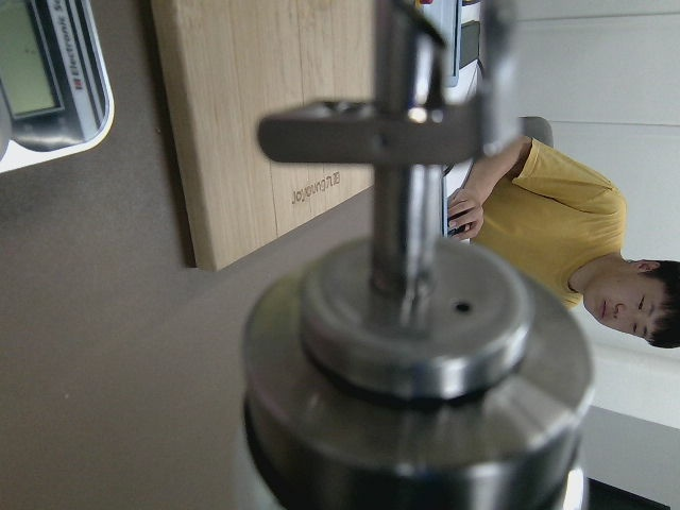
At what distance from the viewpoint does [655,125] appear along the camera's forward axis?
6.268ft

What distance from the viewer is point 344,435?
10.1 cm

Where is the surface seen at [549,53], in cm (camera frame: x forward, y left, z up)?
(206.4, -87.7, 84.1)

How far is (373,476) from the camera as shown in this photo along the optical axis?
0.317 feet

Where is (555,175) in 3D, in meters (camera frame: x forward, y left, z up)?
(1.223, -0.532, 0.193)

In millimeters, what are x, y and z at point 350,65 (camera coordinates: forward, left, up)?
(400, -7, 153)

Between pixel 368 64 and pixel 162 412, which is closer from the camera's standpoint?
pixel 162 412

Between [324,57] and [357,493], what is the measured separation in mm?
331

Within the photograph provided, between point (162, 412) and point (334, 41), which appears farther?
point (334, 41)

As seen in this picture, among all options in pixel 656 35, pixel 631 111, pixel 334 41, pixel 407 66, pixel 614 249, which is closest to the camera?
pixel 407 66

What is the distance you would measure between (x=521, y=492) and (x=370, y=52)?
0.394 metres

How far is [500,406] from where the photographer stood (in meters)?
0.105

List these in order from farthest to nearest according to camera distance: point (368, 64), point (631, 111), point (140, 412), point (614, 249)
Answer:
1. point (631, 111)
2. point (614, 249)
3. point (368, 64)
4. point (140, 412)

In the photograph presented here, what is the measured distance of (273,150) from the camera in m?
0.112

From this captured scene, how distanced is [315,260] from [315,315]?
25 mm

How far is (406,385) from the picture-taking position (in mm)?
103

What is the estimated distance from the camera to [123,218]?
25.7cm

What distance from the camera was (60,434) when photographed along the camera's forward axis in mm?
244

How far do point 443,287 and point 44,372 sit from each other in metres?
0.205

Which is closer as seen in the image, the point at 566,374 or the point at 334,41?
the point at 566,374

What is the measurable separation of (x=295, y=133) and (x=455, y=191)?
105.1cm

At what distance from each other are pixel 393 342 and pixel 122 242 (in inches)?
7.90

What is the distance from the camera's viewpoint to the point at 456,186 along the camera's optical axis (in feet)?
3.674
